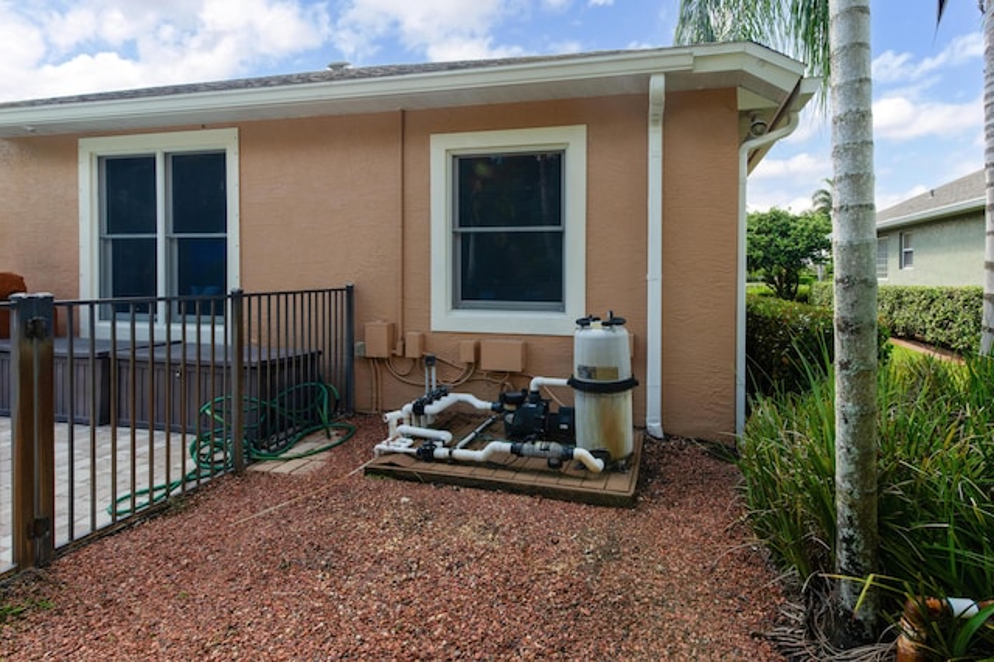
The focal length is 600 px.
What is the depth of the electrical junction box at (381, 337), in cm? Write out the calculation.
Opposite edges: (379, 320), (379, 358)
Real size ≈ 33.9 cm
Size in pixels = 358 − 320 = 38 px
Depth = focal length × real size / size in pixels = 600 × 33.9 / 38 = 535.3 cm
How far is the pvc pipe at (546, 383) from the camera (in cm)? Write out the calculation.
Opposite edges: (529, 385), (568, 380)
Real size ≈ 31.2 cm
Size in pixels = √((568 − 529)² + (385 − 380)²) = 39 px
Depth = focal length × real size / size in pixels = 600 × 31.2 / 39 = 480.0 cm
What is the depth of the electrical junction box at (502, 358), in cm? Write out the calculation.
Opposite edges: (479, 355), (524, 355)
Real size ≈ 38.2 cm
Size in pixels = 524 − 479 = 45 px
Depth = focal length × real size / size in pixels = 600 × 38.2 / 45 = 509.3 cm
